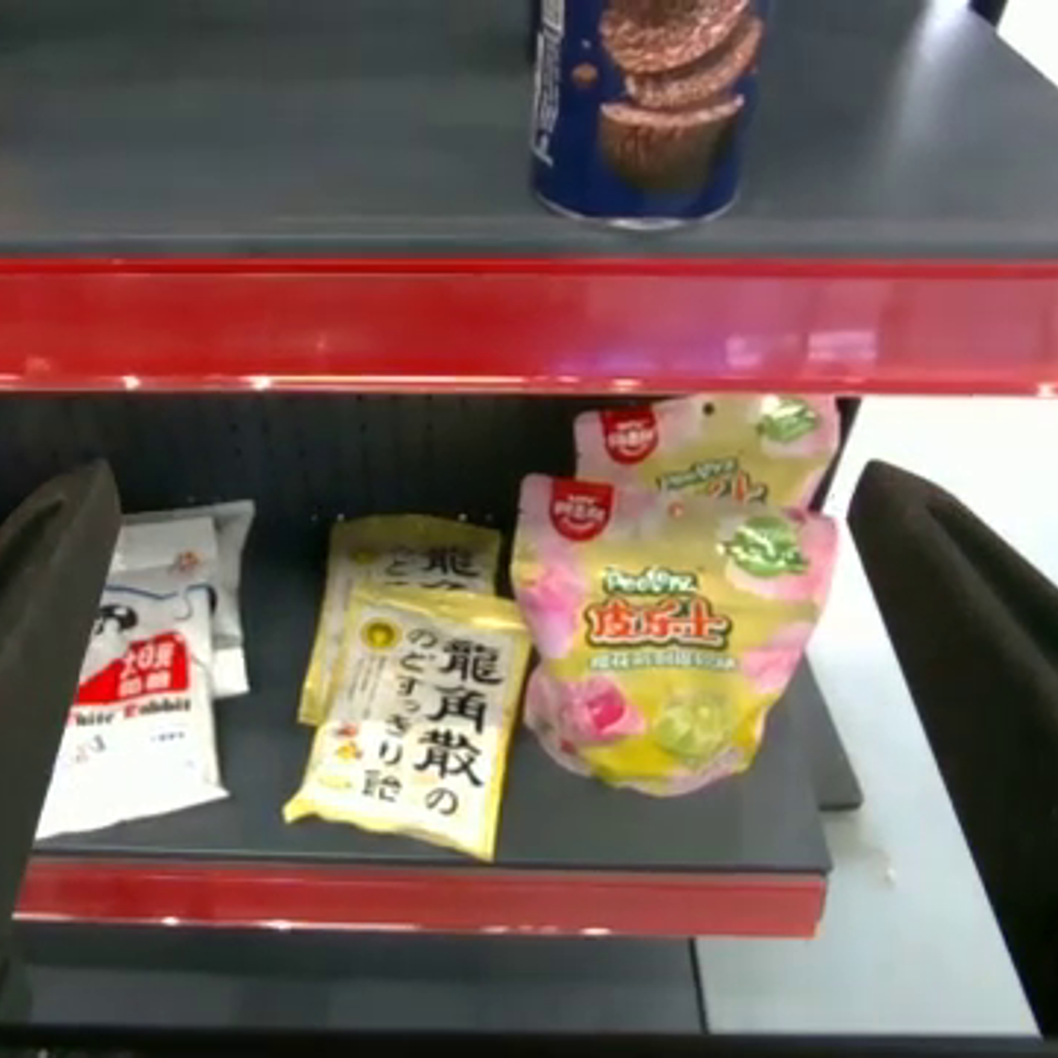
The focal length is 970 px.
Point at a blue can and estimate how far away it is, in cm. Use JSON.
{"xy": [639, 60], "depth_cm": 25.5}
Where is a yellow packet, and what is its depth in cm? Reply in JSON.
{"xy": [404, 774], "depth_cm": 61.4}
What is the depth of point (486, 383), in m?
0.29
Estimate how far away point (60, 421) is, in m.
0.75
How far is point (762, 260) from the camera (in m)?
0.28
